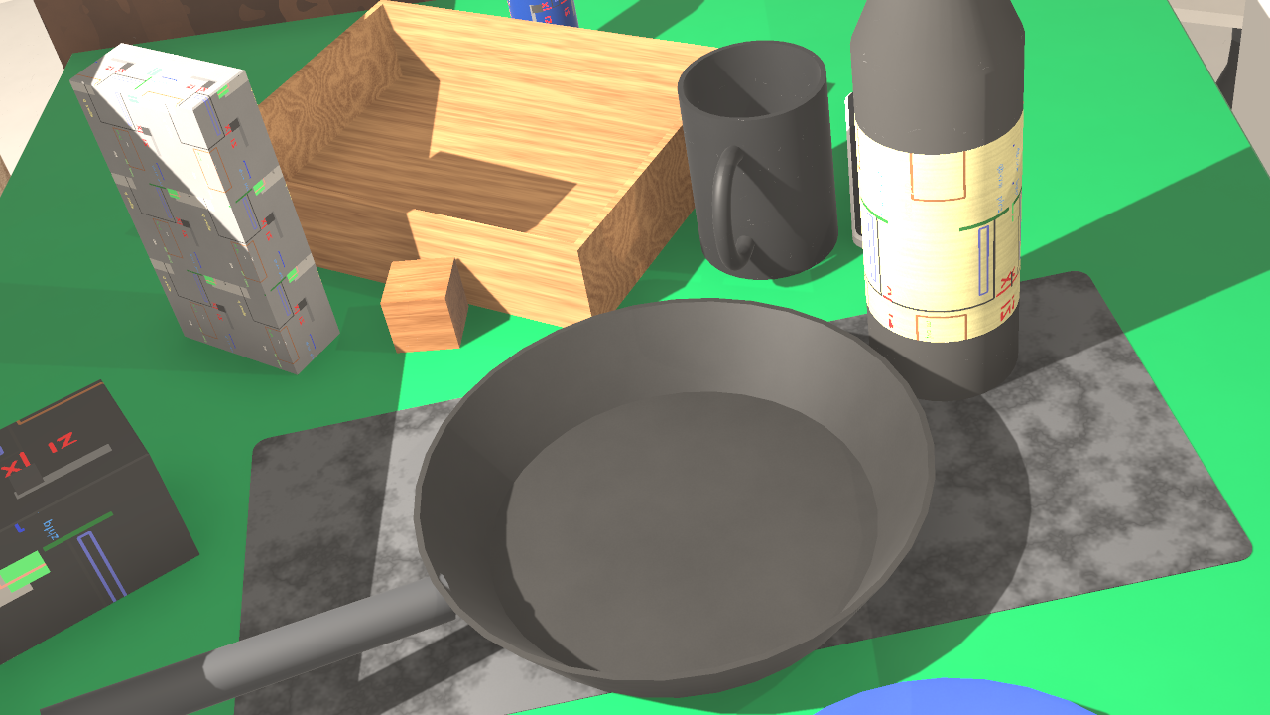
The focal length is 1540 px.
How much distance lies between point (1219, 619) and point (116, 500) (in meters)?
0.50

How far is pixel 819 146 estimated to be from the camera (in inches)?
32.57

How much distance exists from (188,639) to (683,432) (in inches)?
10.25

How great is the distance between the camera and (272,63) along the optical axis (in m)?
1.14

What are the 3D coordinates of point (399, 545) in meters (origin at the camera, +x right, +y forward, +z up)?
(-0.116, 0.756, -0.092)

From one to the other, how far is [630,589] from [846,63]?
0.46m

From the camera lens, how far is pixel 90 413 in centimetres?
75.2

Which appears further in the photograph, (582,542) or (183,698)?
(582,542)

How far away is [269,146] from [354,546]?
0.702ft

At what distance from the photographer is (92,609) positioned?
2.461 feet

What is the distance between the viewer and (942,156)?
2.218 ft

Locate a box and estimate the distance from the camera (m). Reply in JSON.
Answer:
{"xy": [208, 203], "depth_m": 0.798}

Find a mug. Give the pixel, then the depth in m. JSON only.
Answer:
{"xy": [760, 158], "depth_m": 0.813}

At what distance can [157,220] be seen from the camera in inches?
32.99

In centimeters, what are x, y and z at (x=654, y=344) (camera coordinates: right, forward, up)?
(1.0, 79.7, 0.7)

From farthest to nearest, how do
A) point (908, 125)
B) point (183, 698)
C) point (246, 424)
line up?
1. point (246, 424)
2. point (908, 125)
3. point (183, 698)

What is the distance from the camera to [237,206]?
793 millimetres

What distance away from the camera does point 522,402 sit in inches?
30.71

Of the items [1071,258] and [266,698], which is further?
[1071,258]
